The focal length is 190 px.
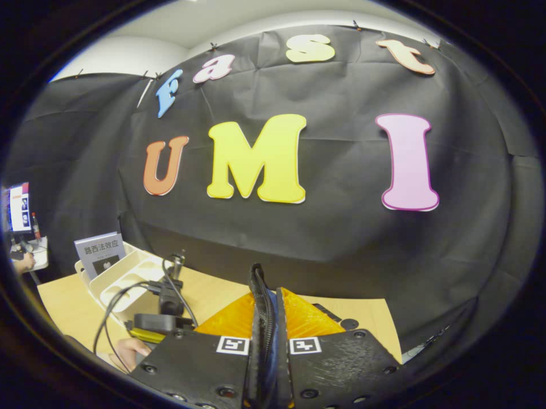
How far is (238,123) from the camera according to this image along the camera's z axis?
1.936 ft

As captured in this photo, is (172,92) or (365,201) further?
(172,92)

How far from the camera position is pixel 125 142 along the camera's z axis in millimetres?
888

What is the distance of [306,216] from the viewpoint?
1.672 feet

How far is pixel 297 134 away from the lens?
0.514 metres

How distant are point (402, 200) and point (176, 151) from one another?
84.3 cm

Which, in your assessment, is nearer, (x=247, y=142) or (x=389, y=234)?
(x=389, y=234)

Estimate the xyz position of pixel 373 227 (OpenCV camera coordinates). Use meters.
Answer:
(0.265, 0.062, 0.438)

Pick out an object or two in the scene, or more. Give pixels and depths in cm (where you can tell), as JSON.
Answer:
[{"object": "white bookshelf", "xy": [131, 275], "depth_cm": 33.0}, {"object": "screen", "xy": [19, 208]}, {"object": "bag", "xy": [264, 307], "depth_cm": 10.6}]

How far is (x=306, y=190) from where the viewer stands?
511 millimetres

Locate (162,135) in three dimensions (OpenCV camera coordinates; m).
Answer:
(-0.536, -0.407, 0.753)

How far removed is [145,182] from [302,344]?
3.266ft

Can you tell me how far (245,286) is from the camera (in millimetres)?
608

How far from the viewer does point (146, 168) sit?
30.85 inches

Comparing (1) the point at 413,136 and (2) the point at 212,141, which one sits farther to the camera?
(2) the point at 212,141

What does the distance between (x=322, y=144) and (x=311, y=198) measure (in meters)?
0.179

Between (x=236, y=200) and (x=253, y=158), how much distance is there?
0.160m

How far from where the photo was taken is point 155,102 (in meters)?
0.802
